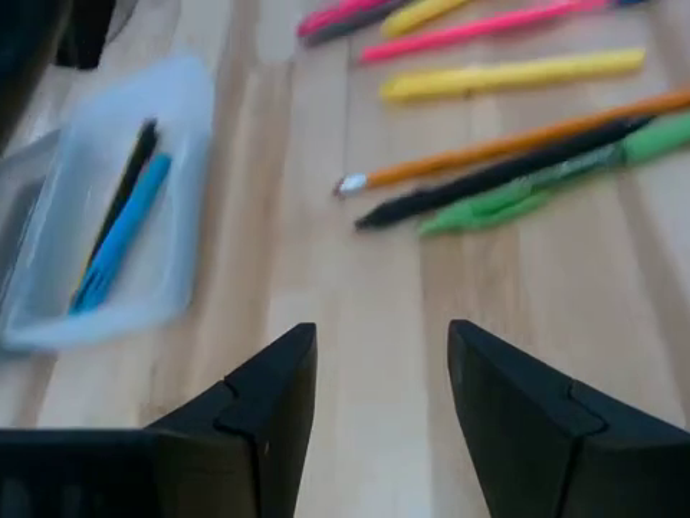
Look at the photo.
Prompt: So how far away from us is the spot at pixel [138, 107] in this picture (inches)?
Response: 15.3 in.

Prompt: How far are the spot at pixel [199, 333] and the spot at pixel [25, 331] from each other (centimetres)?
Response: 11.4 cm.

